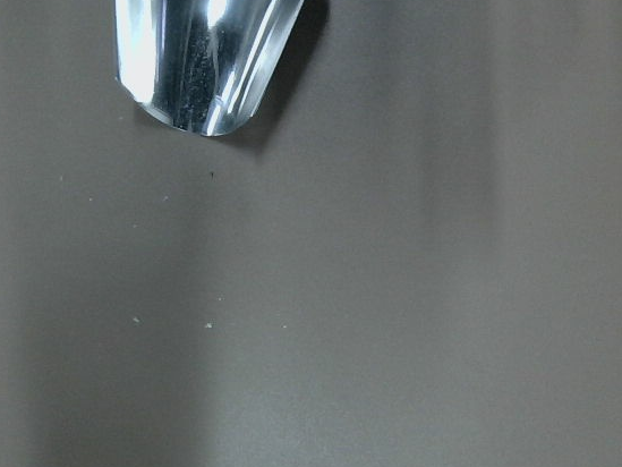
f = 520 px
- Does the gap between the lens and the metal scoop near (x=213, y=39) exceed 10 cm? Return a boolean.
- True
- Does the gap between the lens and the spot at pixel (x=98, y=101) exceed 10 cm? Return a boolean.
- True
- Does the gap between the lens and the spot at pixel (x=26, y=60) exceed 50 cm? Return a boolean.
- False
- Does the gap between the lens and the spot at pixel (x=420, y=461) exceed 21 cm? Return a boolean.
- True
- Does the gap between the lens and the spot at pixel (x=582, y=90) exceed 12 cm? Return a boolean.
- True
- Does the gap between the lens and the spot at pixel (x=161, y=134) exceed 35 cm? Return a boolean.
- False
